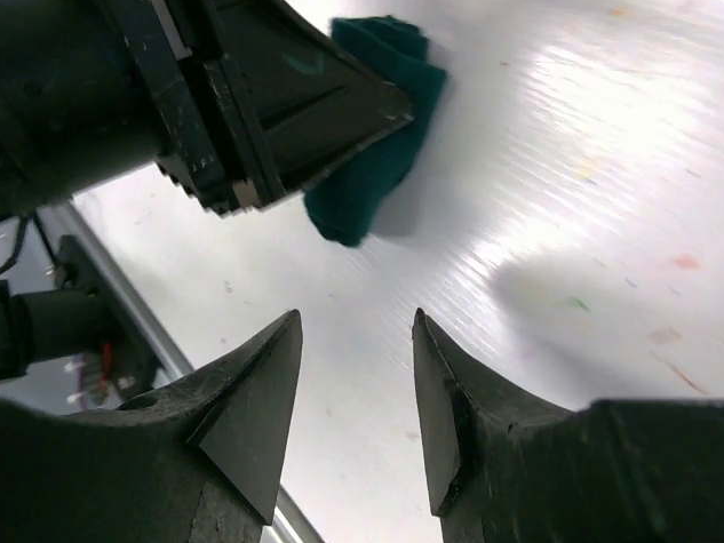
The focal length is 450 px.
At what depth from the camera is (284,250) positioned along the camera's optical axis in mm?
278

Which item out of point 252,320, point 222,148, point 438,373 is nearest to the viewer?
point 438,373

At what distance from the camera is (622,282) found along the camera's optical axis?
16.5cm

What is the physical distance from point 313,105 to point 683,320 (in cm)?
15.3

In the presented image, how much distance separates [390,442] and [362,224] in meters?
0.121

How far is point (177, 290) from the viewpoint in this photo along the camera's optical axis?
361mm

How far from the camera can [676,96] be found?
0.489 ft

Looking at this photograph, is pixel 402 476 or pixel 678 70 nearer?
pixel 678 70

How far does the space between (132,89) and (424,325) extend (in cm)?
10.7

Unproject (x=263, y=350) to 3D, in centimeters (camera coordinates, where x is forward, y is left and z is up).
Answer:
(10.6, 2.3, -1.9)

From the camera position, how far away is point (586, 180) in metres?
0.169

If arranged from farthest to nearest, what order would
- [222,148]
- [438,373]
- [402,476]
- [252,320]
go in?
1. [252,320]
2. [402,476]
3. [222,148]
4. [438,373]

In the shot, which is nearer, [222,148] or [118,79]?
[118,79]

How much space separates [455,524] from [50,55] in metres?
0.145

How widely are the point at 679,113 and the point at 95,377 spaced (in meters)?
0.490

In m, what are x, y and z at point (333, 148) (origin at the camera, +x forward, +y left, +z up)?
(0.176, 0.011, 0.049)

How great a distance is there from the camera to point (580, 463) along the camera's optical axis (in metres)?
0.035

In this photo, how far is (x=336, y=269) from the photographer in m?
0.253

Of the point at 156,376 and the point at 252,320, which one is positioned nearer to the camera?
the point at 252,320

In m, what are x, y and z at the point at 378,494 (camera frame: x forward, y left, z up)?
(0.250, -0.009, -0.125)

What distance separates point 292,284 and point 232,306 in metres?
0.065

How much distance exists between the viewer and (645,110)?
0.509ft

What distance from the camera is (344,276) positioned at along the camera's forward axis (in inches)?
9.83
